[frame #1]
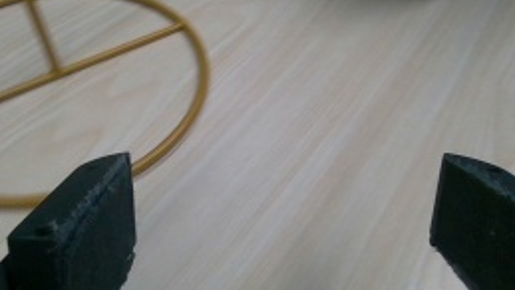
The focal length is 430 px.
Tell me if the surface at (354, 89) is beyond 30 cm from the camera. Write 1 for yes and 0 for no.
0
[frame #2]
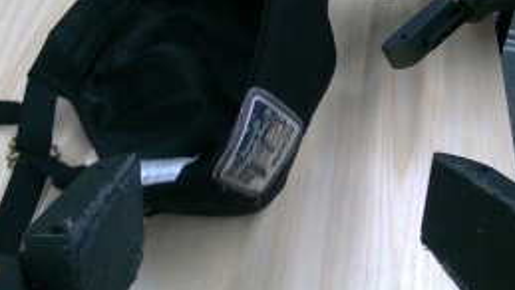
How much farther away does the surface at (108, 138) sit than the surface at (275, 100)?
Roughly 10.8 cm.
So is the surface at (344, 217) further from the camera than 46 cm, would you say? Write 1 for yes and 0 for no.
0
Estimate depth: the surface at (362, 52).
Roughly 30.7 cm.
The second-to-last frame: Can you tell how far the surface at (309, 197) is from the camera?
Roughly 19.2 cm.
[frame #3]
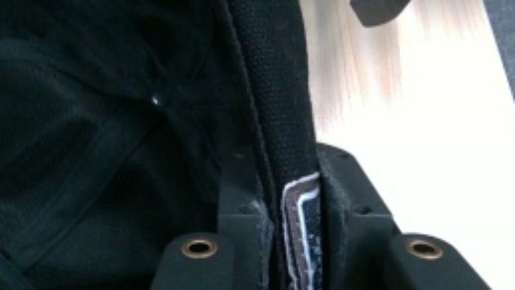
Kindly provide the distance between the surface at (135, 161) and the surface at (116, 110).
Roughly 2.5 cm.
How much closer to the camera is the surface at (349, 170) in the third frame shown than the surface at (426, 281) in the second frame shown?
12.7 cm.
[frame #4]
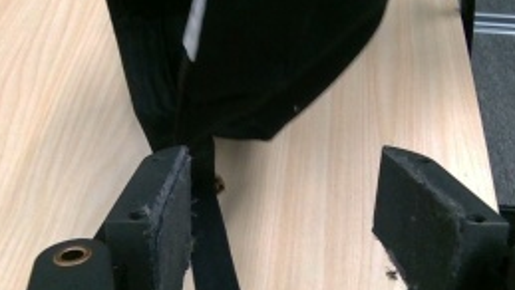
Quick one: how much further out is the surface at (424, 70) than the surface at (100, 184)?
Roughly 4.8 cm.
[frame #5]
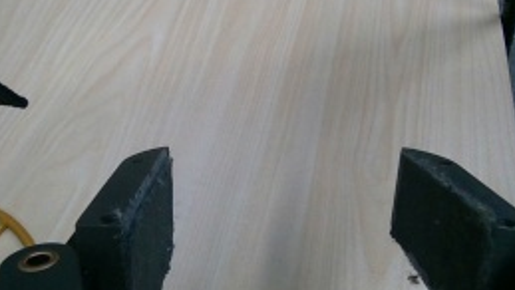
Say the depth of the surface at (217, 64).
Roughly 28.7 cm.
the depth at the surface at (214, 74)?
Roughly 28.2 cm.
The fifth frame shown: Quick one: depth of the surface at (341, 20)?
Roughly 30.8 cm.
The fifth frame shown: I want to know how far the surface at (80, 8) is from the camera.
Roughly 33.3 cm.
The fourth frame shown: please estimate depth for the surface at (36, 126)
Roughly 32.1 cm.
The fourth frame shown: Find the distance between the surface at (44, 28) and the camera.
Roughly 38.1 cm.
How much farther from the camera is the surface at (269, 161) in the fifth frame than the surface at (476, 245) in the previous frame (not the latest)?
16.6 cm.
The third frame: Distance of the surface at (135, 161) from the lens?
Roughly 17.8 cm.
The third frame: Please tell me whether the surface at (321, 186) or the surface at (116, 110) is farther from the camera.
The surface at (116, 110).
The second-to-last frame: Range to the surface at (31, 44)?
Roughly 37.1 cm.
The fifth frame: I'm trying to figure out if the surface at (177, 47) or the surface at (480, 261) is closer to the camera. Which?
The surface at (480, 261).
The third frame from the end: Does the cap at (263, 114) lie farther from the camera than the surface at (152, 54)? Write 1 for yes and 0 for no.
0
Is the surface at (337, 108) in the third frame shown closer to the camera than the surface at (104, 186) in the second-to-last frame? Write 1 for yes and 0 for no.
1
